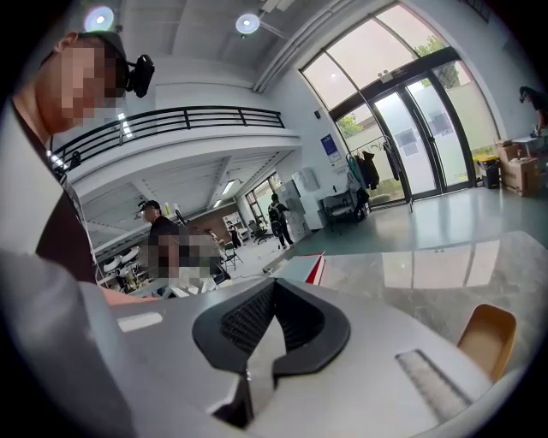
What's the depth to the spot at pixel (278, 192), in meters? 4.09 m.
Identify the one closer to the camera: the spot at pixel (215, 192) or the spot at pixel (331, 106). The spot at pixel (331, 106).
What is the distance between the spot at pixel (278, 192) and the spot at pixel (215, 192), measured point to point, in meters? 2.27 m.
